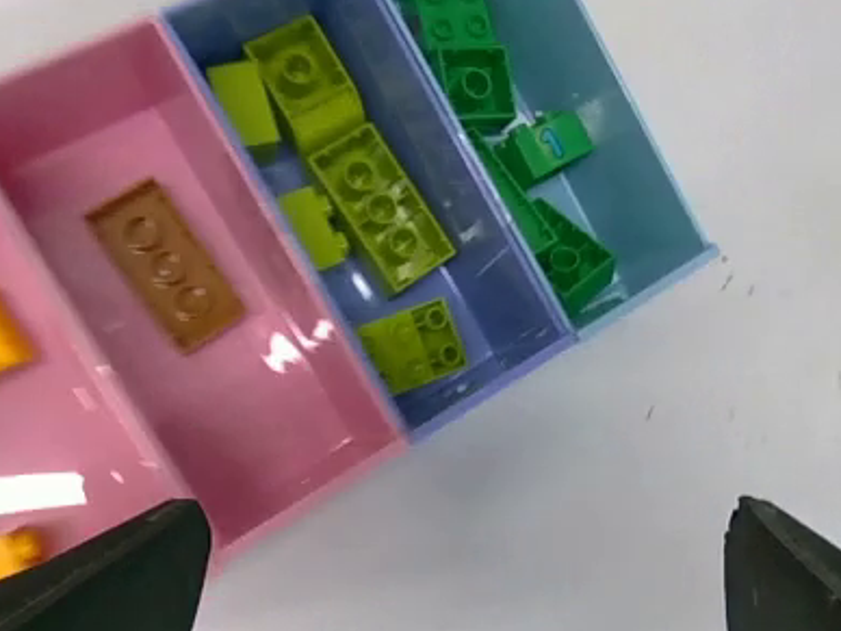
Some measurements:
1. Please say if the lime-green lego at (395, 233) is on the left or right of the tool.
Left
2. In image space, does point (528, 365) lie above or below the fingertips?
Above
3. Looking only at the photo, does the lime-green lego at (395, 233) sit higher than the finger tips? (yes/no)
Yes
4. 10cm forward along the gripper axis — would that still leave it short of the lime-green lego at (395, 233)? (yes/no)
Yes
